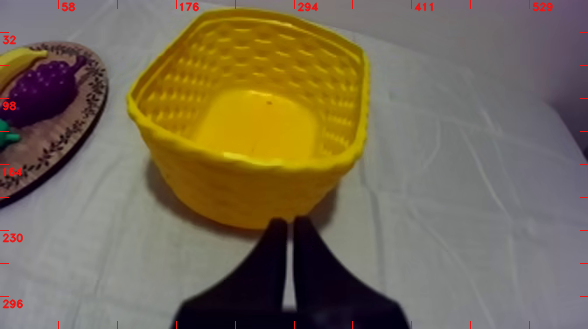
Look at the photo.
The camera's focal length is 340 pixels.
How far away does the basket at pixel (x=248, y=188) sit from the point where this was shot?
approximately 0.225 meters
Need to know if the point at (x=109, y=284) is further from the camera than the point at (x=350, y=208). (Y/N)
N
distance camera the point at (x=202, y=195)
approximately 0.248 meters
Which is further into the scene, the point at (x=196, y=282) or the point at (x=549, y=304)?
the point at (x=549, y=304)
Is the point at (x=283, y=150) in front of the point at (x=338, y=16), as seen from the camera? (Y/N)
Y
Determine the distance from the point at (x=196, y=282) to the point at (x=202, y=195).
approximately 0.072 meters
